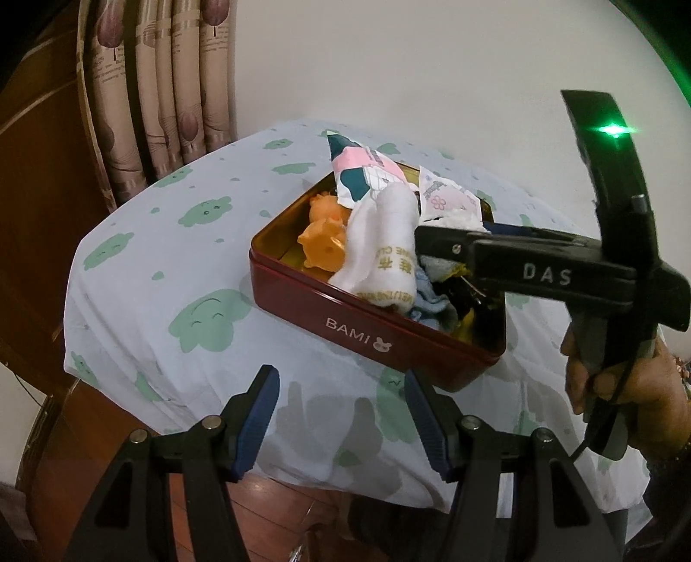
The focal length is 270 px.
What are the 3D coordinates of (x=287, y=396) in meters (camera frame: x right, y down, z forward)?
(-0.032, 0.060, 0.152)

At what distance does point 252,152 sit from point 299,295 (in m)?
0.331

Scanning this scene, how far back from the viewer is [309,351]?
171 mm

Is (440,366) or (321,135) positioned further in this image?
(321,135)

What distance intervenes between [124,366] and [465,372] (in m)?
0.257

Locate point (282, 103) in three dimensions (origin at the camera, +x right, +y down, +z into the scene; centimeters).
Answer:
(-14.7, -49.5, 53.5)

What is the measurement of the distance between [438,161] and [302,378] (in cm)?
48.2

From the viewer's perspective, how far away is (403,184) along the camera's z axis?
151 millimetres

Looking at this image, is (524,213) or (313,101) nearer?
(524,213)

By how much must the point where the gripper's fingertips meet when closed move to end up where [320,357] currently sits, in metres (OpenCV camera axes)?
(-0.012, 0.005, 0.040)

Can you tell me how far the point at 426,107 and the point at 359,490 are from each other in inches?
24.36

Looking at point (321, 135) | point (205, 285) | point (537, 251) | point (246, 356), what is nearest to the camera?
point (537, 251)

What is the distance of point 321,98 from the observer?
1.638 ft

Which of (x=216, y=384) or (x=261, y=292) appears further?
(x=261, y=292)

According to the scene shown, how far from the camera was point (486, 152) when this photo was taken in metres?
0.440

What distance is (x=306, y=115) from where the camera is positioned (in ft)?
1.788

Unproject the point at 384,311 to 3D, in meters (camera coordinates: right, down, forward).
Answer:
(0.023, 0.008, 0.138)

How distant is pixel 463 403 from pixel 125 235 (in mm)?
351

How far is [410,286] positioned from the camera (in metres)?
0.127

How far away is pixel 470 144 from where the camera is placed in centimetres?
44.6

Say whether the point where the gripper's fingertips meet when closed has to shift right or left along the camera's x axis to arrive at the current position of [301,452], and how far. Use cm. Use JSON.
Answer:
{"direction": "left", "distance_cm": 2.2}

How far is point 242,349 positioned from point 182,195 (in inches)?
8.90

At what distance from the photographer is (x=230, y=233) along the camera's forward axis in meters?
0.229

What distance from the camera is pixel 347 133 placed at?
18.88 inches

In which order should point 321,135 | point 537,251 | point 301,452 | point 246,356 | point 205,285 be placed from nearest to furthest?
point 537,251
point 301,452
point 246,356
point 205,285
point 321,135

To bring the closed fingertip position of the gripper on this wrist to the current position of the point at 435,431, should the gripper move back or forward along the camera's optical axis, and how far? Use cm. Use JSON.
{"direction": "back", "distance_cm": 5.7}

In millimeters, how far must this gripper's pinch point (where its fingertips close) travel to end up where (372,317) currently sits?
32
